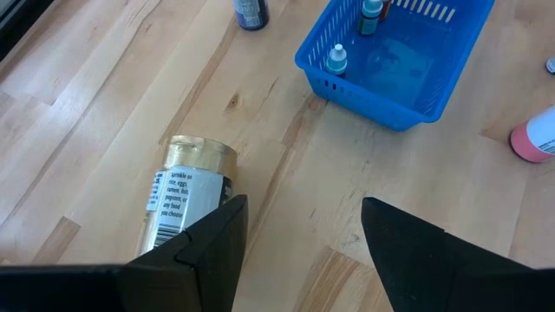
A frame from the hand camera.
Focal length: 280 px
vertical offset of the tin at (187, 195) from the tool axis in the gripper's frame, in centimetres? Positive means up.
-3.3
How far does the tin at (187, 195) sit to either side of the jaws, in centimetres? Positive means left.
+7.3
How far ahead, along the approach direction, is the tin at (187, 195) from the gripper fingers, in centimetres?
7.3
